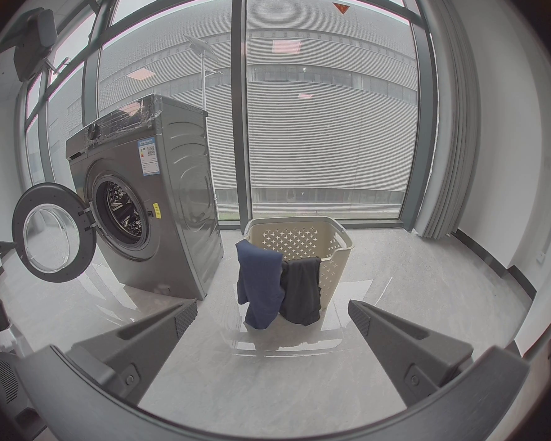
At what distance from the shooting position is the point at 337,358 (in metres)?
0.456

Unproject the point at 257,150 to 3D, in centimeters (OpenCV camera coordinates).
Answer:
(-12.8, -50.7, 110.9)

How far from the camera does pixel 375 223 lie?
1322mm

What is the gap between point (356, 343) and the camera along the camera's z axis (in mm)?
497

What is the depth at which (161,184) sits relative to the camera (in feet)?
1.356

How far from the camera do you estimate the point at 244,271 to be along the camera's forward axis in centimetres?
45.5

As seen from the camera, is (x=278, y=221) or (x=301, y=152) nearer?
(x=278, y=221)

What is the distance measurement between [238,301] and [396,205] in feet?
5.159

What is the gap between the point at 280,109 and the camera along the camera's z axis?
979 millimetres

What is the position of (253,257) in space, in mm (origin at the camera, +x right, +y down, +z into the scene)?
(-64, 106, 453)

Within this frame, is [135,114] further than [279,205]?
No

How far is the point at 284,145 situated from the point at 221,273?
0.946 meters

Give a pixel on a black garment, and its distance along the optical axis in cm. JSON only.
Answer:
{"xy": [300, 289], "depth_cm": 49.2}

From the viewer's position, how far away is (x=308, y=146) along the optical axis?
110.1 centimetres

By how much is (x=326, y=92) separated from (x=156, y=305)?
5.413 ft

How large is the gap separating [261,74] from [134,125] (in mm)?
952

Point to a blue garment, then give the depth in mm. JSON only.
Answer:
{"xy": [259, 283], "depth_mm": 460}

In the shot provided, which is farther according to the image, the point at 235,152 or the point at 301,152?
the point at 301,152

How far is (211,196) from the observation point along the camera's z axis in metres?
0.781
